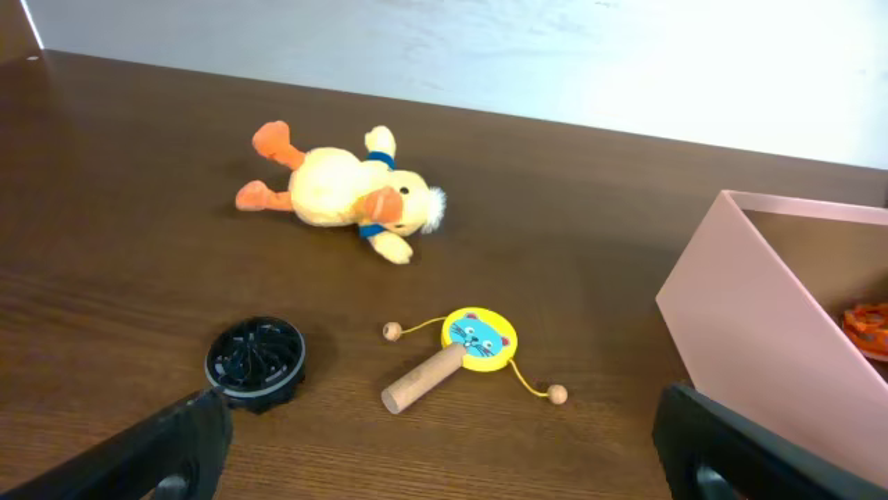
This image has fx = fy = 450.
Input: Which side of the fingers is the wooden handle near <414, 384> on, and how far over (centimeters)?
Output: Close to 1.7 centimeters to the left.
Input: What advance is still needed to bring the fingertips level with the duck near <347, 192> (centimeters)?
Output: 25.1 centimeters.
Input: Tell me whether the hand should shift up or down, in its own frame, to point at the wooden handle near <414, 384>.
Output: Shift down.
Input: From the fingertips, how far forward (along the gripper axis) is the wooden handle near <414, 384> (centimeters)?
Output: 12.2 centimeters.
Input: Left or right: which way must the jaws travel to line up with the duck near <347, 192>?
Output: Confirmed: left.
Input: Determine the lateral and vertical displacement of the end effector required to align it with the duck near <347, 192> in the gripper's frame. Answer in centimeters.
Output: It's 7.3 centimeters to the left and 3.7 centimeters down.
